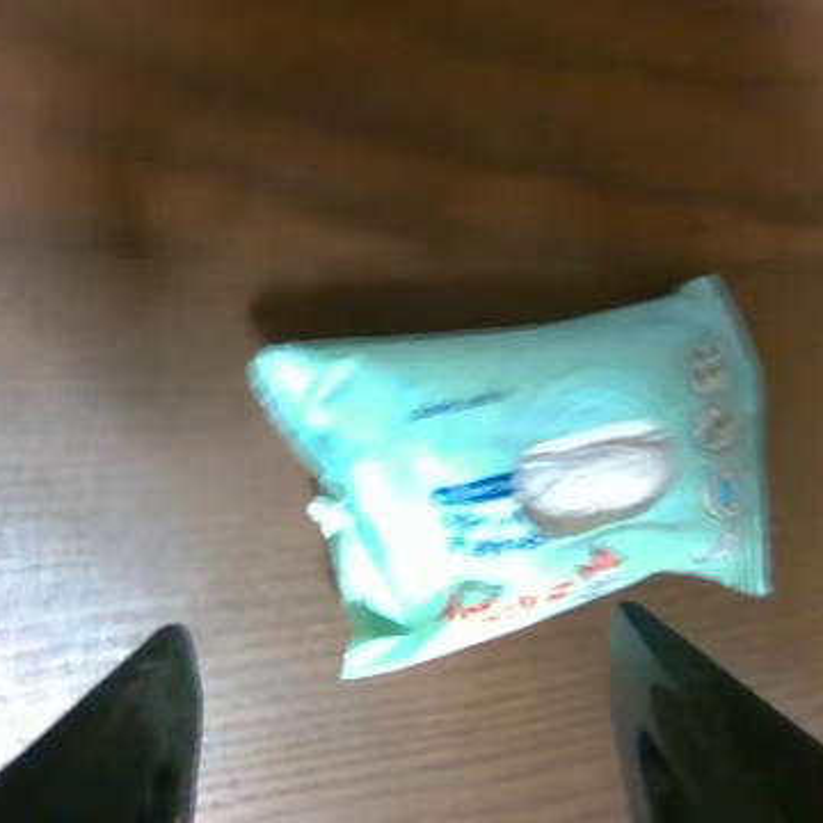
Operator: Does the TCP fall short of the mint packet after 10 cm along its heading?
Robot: Nope
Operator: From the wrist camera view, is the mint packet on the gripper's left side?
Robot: Nope
